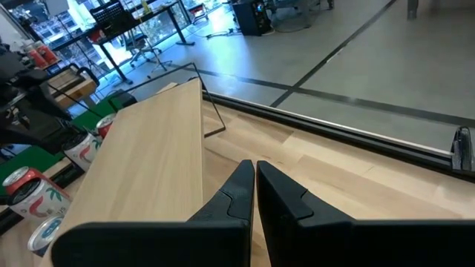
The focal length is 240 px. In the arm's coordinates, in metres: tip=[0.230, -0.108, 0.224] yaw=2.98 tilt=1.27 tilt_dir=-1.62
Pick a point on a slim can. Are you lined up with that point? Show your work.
Slim can: at (82, 147)
Spot straight below the gripper: below the image
Gap right in the image: about -0.327 m
Gap up in the image: about 0.231 m
Image right, in the arm's axes = (cos(yaw), sin(yaw)) = (cos(2.98), sin(2.98)) = (-0.987, 0.161)
Image up, in the arm's axes = (-sin(yaw), cos(yaw)) = (-0.161, -0.987)
Move = gap right * image right + gap up * image up = -0.327 * (-0.987, 0.161) + 0.231 * (-0.161, -0.987) = (0.286, -0.281) m
New position = tip + move = (0.230, -0.108) + (0.286, -0.281) = (0.516, -0.389) m
Length of the move = sqrt(0.286^2 + (-0.281)^2) = 0.401 m
Lined up (within 0.02 m)? 0.401 >= 0.02, so no
